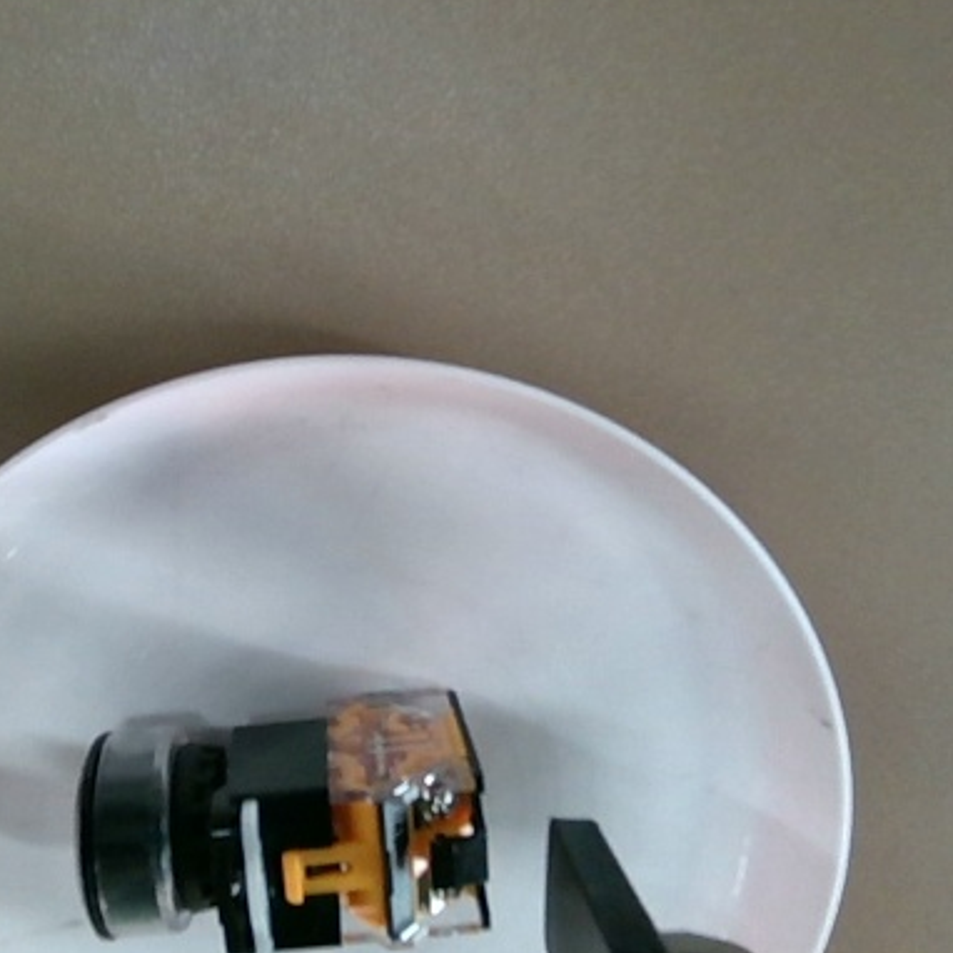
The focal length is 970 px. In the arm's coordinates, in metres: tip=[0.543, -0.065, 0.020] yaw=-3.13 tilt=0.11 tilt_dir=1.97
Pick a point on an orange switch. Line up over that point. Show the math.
Orange switch: pixel (357, 864)
Where the gripper would land: (271, 842)
Offset right in the picture ≈ 0.014 m
Offset up in the picture ≈ 0.002 m
Picture right, in the arm's axes = (cos(yaw), sin(yaw)) = (cos(-3.13), sin(-3.13)) = (-1.000, -0.012)
Picture up, in the arm's axes = (-sin(yaw), cos(yaw)) = (0.012, -1.000)
Move = offset right × picture right + offset up × picture up = 0.014 × (-1.000, -0.012) + 0.002 × (0.012, -1.000) = (-0.014, -0.002) m
Goal = tip + move = (0.543, -0.065) + (-0.014, -0.002) = (0.529, -0.067) m
Length of the move = √((-0.014)² + (-0.002)²) = 0.014 m
Lined up already (within 0.02 m)? 0.014 < 0.02, so yes
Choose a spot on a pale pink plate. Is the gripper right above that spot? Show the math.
Pale pink plate: pixel (355, 537)
Where the gripper would land: (271, 842)
Offset right in the picture ≈ 0.016 m
Offset up in the picture ≈ 0.048 m
Picture right, in the arm's axes = (cos(yaw), sin(yaw)) = (cos(-3.13), sin(-3.13)) = (-1.000, -0.012)
Picture up, in the arm's axes = (-sin(yaw), cos(yaw)) = (0.012, -1.000)
Move = offset right × picture right + offset up × picture up = 0.016 × (-1.000, -0.012) + 0.048 × (0.012, -1.000) = (-0.015, -0.048) m
Goal = tip + move = (0.543, -0.065) + (-0.015, -0.048) = (0.528, -0.113) m
Length of the move = √((-0.015)² + (-0.048)²) = 0.050 m
Lined up (within 0.02 m)? 0.050 ≥ 0.02, so no
